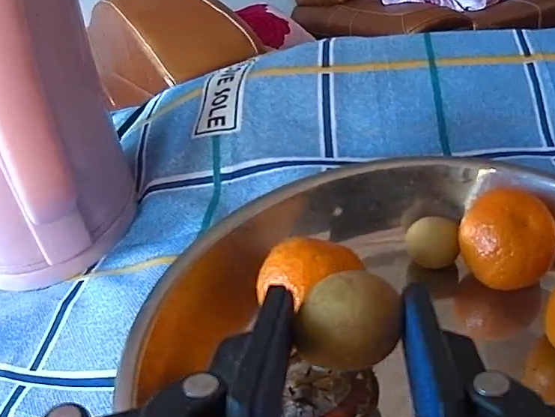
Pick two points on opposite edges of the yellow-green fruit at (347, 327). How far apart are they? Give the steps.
Physical span ≈ 2.5 cm
Endpoints: (347, 271), (347, 370)
Span in the image = 370 - 271 = 99 px
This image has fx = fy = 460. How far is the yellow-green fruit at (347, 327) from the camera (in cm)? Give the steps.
Distance from the camera = focal length * physical span / span in the image = 460 * 2.5 / 99 = 11.6 cm
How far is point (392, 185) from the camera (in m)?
0.243
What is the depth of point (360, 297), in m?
0.110
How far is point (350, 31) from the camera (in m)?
2.173
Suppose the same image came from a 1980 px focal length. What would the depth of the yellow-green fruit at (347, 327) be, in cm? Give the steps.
Distance from the camera = focal length * physical span / span in the image = 1980 * 2.5 / 99 = 50.0 cm
